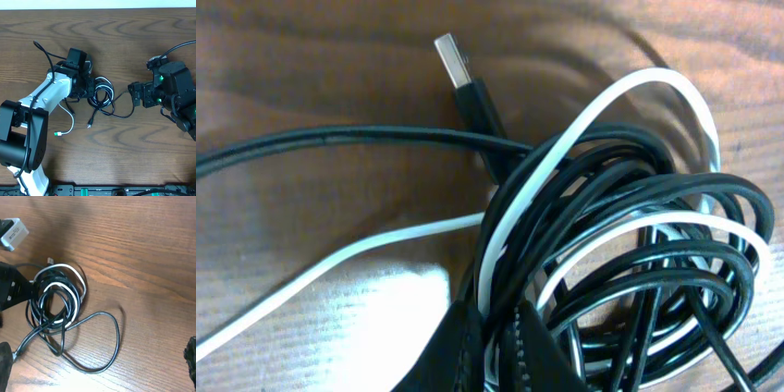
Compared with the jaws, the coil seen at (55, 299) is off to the left.
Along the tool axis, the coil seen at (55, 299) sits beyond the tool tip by 219 millimetres.
